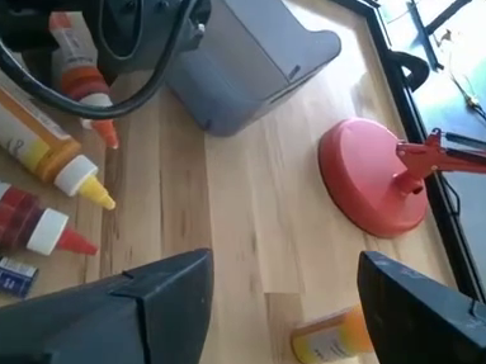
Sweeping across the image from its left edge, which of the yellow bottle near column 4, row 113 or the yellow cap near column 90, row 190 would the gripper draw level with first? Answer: the yellow bottle
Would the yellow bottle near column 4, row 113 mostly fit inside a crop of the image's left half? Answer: yes
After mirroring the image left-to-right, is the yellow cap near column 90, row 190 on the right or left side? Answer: right
